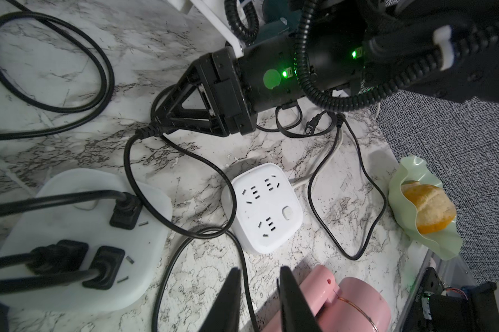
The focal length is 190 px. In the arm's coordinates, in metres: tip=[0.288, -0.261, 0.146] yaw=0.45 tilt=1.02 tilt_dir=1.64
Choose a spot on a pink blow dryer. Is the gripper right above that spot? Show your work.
Pink blow dryer: at (355, 311)
Going straight down, the gripper lands at: (257, 275)
Error right in the image ≈ 0.180 m
Error up in the image ≈ -0.043 m
Image right, in the arm's axes = (cos(yaw), sin(yaw)) = (cos(0.45), sin(0.45)) = (0.900, 0.435)
Image up, in the arm's axes = (-sin(yaw), cos(yaw)) = (-0.435, 0.900)
Move = error right × image right + error up × image up = 0.180 × (0.900, 0.435) + (-0.043) × (-0.435, 0.900) = (0.181, 0.040) m
Target = tip + move = (0.288, -0.261) + (0.181, 0.040) = (0.469, -0.221) m
Length of the move = √(0.181² + 0.040²) = 0.185 m
Lined up (within 0.02 m)? 0.185 ≥ 0.02, so no
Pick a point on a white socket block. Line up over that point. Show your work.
White socket block: at (269, 218)
Going straight down, the gripper lands at: (257, 275)
Error right in the image ≈ 0.078 m
Error up in the image ≈ 0.052 m
Image right, in the arm's axes = (cos(yaw), sin(yaw)) = (cos(0.45), sin(0.45)) = (0.900, 0.435)
Image up, in the arm's axes = (-sin(yaw), cos(yaw)) = (-0.435, 0.900)
Move = error right × image right + error up × image up = 0.078 × (0.900, 0.435) + 0.052 × (-0.435, 0.900) = (0.048, 0.081) m
Target = tip + move = (0.288, -0.261) + (0.048, 0.081) = (0.336, -0.180) m
Length of the move = √(0.048² + 0.081²) = 0.094 m
Lined up to begin with (within 0.02 m)? 0.094 ≥ 0.02, so no
